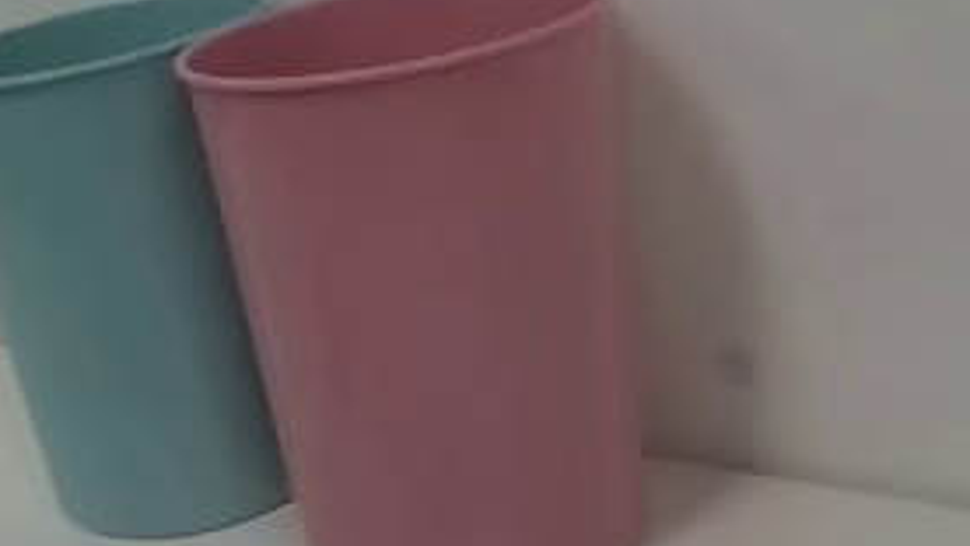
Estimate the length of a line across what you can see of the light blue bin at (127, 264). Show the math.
Real size ≈ 26.2 cm
Edge pixels: (87, 12), (114, 536)
Size in the image = √((114 - 87)² + (536 - 12)²) = 525 px
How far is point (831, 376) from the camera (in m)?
0.565
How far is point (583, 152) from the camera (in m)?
0.484
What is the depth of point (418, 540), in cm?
52.7
